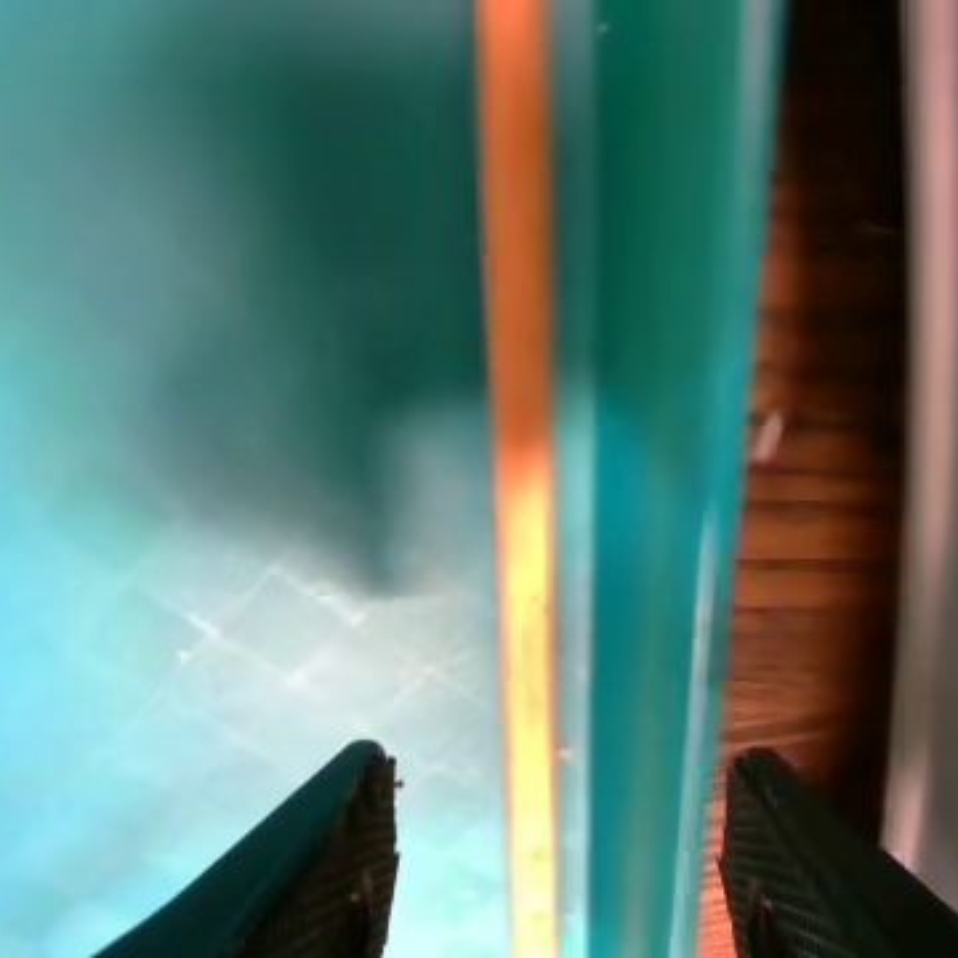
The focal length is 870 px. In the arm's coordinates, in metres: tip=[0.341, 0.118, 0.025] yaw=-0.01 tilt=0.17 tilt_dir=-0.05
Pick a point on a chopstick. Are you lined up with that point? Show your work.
Chopstick: pixel (520, 480)
Going straight down, the gripper lands at: (523, 642)
Offset right in the picture ≈ 0.000 m
Offset up in the picture ≈ 0.025 m
Picture right, in the arm's axes = (cos(yaw), sin(yaw)) = (cos(-0.01), sin(-0.01)) = (1.000, -0.010)
Picture up, in the arm's axes = (-sin(yaw), cos(yaw)) = (0.010, 1.000)
Move = offset right × picture right + offset up × picture up = 0.000 × (1.000, -0.010) + 0.025 × (0.010, 1.000) = (0.000, 0.025) m
Target = tip + move = (0.341, 0.118) + (0.000, 0.025) = (0.341, 0.143) m
Distance to move = √(0.000² + 0.025²) = 0.025 m
Lined up (within 0.02 m)? 0.025 ≥ 0.02, so no
